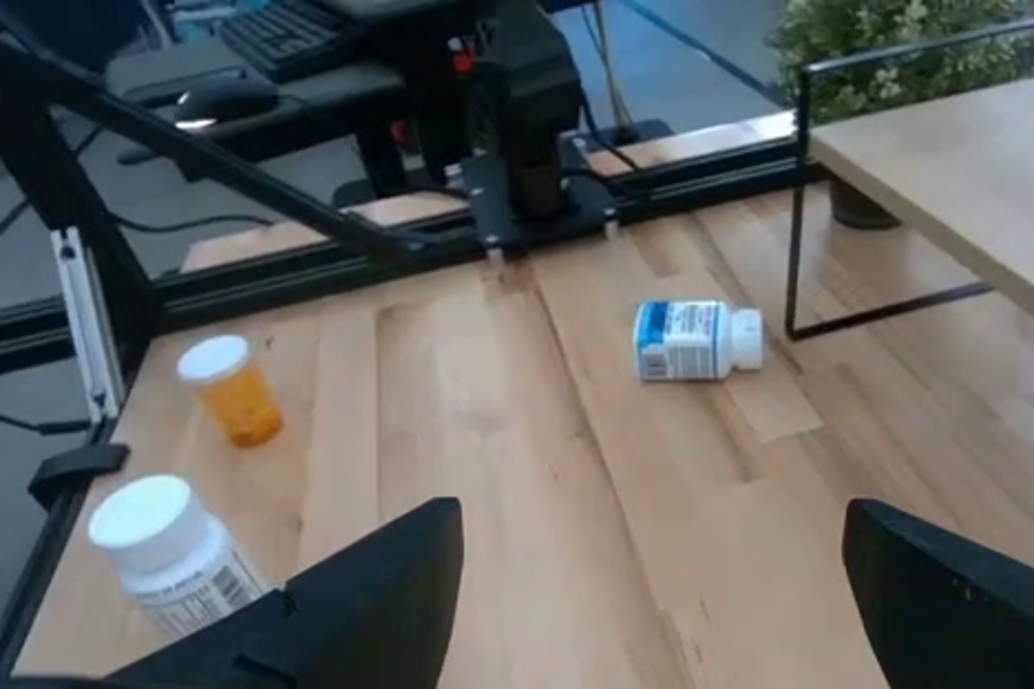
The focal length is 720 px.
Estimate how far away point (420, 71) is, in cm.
94.4
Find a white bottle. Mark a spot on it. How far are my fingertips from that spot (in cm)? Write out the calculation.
Where the fingertips would meet: at (664, 526), depth ≈ 10.9 cm
White bottle: at (699, 338), depth ≈ 45.9 cm
Ahead = object depth − fingertip depth = 45.9 − 10.9 = 35.0 cm
Right of the fingertips ≈ 5.6 cm
Down from the fingertips ≈ -6.0 cm
Straight-line distance = √(ahead² + right² + down²) = √(35.0² + 5.6² + (-6.0)²) = 35.9 cm
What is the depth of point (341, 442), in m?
0.480
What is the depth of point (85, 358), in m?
0.539
